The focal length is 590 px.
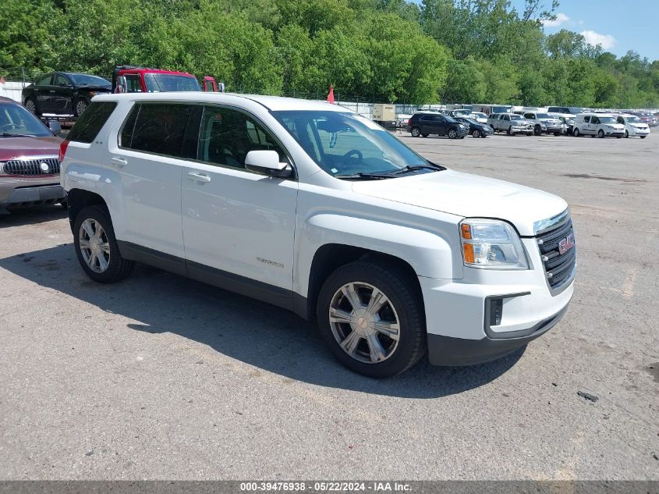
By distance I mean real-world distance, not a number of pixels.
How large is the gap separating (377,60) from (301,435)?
51.9 metres

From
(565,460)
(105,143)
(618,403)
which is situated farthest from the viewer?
(105,143)

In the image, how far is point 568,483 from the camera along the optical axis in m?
2.98

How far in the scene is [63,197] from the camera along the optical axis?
849 centimetres

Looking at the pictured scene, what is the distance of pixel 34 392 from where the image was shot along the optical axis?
3766 mm

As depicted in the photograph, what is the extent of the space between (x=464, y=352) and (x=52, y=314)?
11.7 ft

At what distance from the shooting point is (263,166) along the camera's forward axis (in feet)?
13.7

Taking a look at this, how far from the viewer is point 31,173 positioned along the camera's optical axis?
8.15 metres

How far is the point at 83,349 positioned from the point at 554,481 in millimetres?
3346

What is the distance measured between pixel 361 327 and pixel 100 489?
1876 mm

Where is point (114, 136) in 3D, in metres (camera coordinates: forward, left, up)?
(5.60, 2.05, 1.05)

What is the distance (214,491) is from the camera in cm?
286

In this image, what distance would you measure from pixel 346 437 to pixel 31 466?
1664 mm

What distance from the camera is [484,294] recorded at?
352cm

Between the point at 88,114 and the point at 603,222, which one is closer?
the point at 88,114

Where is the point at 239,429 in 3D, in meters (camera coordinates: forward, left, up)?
(3.39, 0.52, -1.05)

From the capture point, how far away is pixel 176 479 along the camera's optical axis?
294 cm

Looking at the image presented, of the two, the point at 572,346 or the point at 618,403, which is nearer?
the point at 618,403

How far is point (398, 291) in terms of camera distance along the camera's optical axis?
147 inches

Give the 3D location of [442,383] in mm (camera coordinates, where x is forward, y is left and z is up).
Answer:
(4016, -774, -934)

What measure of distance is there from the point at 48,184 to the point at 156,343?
4849 millimetres

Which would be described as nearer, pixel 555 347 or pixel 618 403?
pixel 618 403

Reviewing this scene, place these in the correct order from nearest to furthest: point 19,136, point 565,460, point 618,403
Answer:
point 565,460, point 618,403, point 19,136
